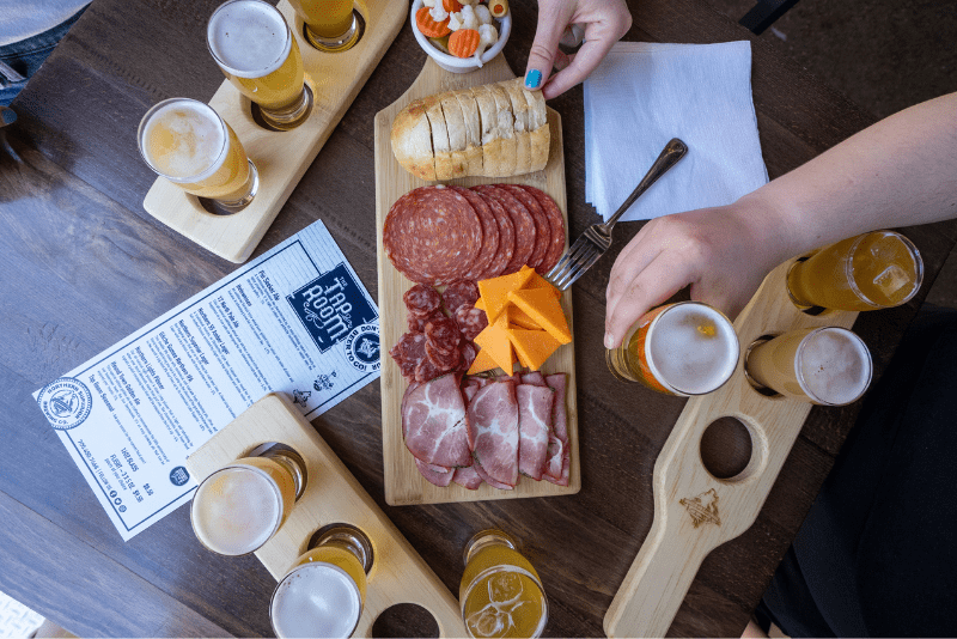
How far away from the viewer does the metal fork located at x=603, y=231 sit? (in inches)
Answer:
20.5
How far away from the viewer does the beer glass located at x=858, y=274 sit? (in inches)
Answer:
18.5
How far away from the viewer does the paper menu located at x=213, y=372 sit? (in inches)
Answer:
20.5
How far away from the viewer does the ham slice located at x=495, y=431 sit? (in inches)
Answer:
20.2
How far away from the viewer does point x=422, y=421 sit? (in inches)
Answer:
19.8
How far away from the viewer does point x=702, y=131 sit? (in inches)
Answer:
21.0
